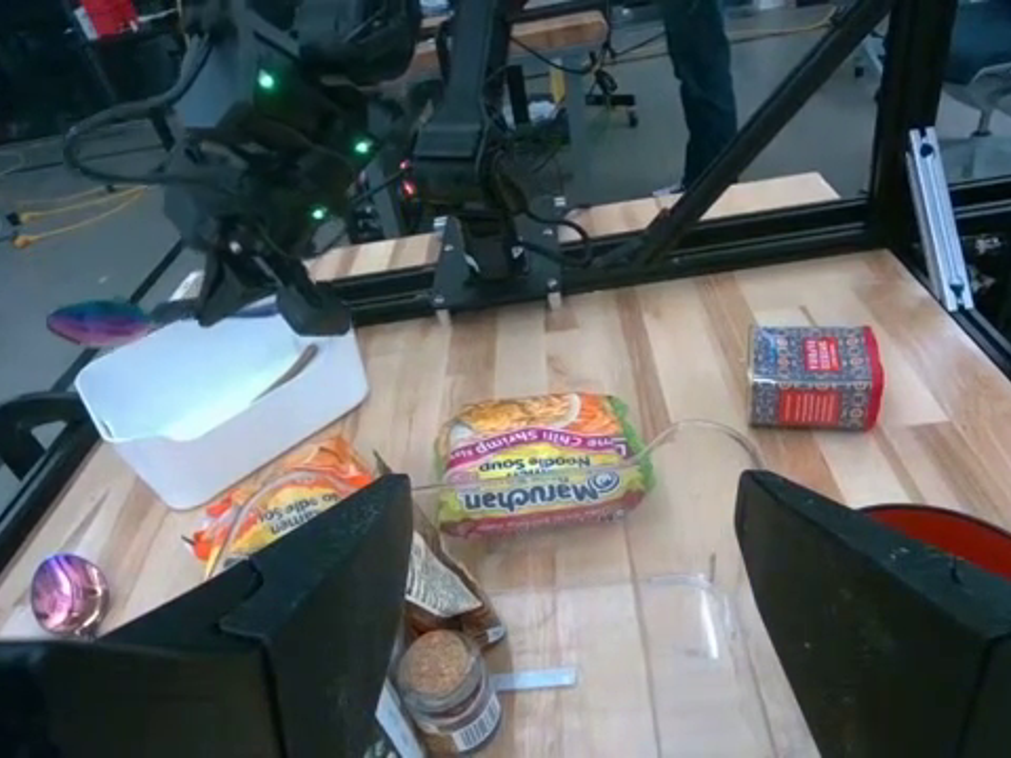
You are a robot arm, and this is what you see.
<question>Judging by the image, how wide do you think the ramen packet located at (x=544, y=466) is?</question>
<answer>12.9cm</answer>
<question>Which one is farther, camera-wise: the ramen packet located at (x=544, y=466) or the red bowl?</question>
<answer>the ramen packet</answer>
